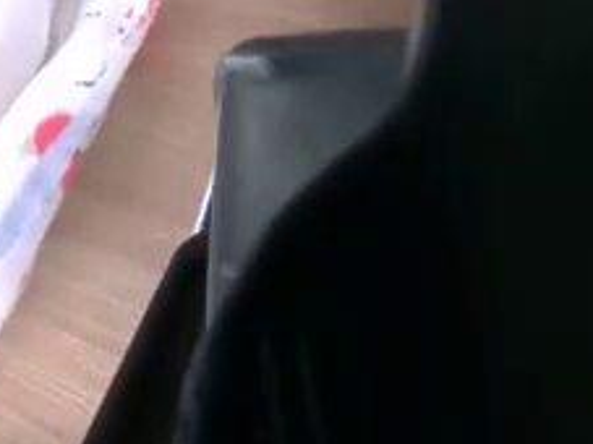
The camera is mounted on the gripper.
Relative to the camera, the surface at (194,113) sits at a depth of 478 mm.
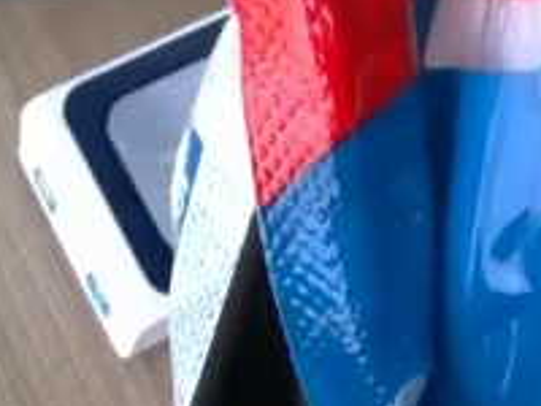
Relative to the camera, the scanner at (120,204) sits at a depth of 294 mm.
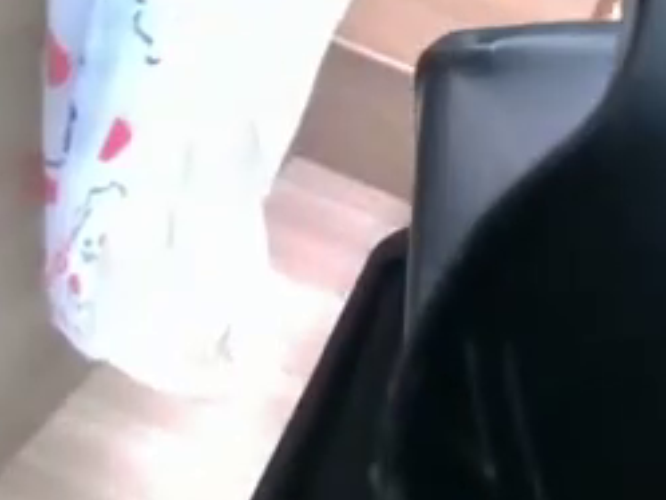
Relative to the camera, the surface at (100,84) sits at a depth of 455 mm.
